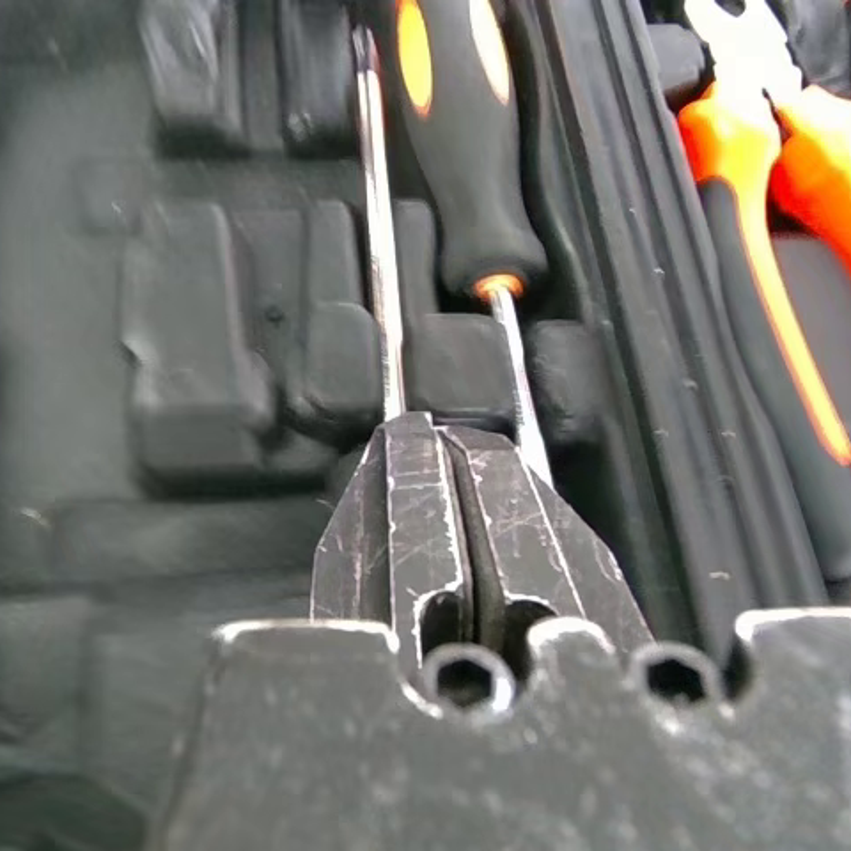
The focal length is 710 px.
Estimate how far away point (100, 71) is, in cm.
16.2
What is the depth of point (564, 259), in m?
0.139
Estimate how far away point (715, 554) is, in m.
0.112
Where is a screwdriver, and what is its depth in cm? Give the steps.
Position in the image: (456, 87)
Opposite edges: (442, 248), (532, 231)
Apparent size = sqrt((532 - 442)^2 + (248 - 231)^2) = 92 px
Real size: about 1.9 cm
Depth = focal length * real size / apparent size = 710 * 1.9 / 92 = 14.7 cm
